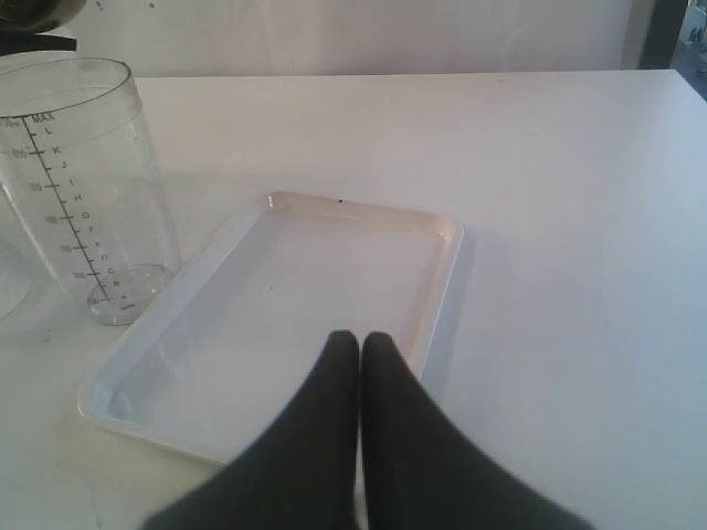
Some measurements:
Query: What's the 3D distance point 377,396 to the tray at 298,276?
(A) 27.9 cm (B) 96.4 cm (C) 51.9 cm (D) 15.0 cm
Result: (A)
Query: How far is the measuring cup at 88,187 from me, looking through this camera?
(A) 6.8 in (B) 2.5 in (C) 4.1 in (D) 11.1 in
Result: (D)
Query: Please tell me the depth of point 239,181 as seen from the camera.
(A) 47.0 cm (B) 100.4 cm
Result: (A)
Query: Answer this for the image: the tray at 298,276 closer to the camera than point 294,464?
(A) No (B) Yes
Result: (A)
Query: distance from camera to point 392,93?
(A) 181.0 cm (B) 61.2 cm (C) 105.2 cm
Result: (B)
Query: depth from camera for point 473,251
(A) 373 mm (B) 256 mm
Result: (A)
